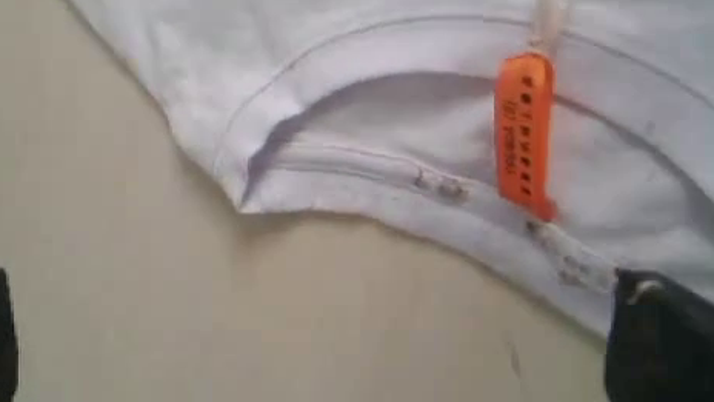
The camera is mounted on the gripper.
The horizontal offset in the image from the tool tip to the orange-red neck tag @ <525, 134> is 0.060m right.
